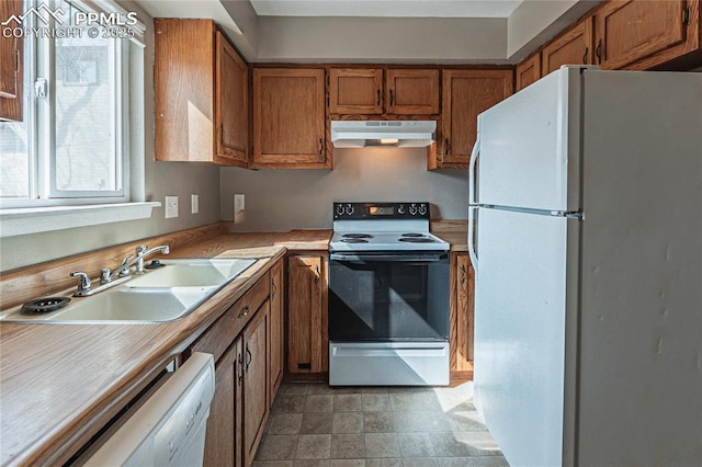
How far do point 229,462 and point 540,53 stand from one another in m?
2.57

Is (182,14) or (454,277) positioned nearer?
(182,14)

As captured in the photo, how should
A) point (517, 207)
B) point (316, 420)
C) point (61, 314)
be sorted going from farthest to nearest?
point (316, 420) > point (517, 207) > point (61, 314)

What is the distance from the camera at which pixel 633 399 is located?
53.7 inches

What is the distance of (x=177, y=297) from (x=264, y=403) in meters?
0.84

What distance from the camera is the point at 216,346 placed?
4.30 ft

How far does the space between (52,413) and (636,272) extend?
146cm

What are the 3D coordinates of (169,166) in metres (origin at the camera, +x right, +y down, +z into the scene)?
(-0.93, -0.35, 2.31)

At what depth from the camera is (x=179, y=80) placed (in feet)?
7.14

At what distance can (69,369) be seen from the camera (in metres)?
0.82

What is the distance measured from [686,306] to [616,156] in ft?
1.66

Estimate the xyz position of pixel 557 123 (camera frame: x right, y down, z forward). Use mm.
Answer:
(592, -316, 1294)

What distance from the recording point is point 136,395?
86cm

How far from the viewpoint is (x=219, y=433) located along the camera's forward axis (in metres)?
1.35

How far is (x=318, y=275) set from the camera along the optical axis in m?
2.67

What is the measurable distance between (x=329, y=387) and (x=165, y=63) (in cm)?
198

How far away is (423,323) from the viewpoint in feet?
8.76

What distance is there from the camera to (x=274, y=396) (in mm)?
2436

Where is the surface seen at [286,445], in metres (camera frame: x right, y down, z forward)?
(-0.30, 0.99, 2.11)

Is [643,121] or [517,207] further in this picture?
[517,207]

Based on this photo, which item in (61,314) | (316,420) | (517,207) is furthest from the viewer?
(316,420)

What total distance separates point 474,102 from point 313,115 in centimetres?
106

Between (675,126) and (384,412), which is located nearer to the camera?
(675,126)
